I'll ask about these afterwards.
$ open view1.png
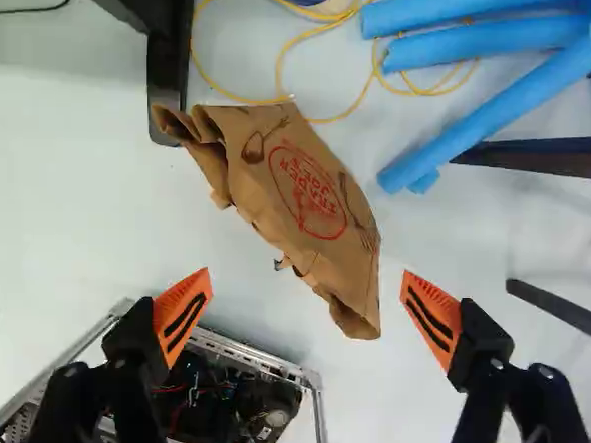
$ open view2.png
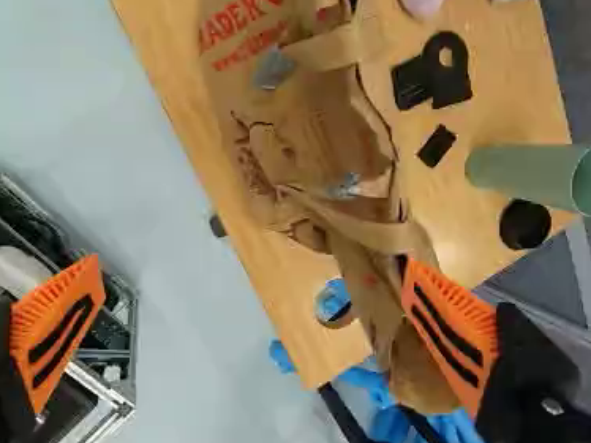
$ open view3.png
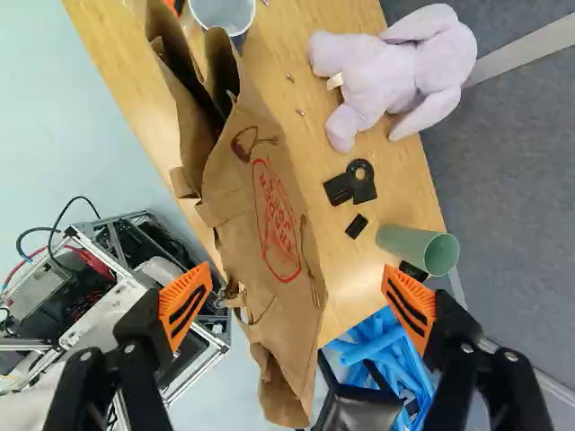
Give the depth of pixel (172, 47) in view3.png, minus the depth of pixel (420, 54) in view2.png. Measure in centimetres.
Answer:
-41.6 centimetres
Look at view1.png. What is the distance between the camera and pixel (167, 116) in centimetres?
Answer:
22.9 centimetres
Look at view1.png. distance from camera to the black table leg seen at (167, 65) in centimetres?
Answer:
45.3 centimetres
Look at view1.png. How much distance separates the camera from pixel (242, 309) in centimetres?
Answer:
64.9 centimetres
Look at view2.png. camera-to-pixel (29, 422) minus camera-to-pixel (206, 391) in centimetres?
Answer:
-121.2 centimetres
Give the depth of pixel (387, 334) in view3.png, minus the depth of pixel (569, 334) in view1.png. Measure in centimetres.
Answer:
53.4 centimetres
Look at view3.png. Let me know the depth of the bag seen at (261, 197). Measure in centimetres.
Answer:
29.1 centimetres
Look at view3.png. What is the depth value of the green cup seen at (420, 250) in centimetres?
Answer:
41.8 centimetres
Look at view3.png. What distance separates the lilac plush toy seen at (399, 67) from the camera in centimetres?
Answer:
38.0 centimetres
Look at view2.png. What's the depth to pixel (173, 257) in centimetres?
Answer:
117.2 centimetres
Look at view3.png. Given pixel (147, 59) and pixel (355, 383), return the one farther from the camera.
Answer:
pixel (355, 383)
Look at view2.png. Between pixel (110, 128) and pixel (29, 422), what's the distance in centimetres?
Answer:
105.5 centimetres
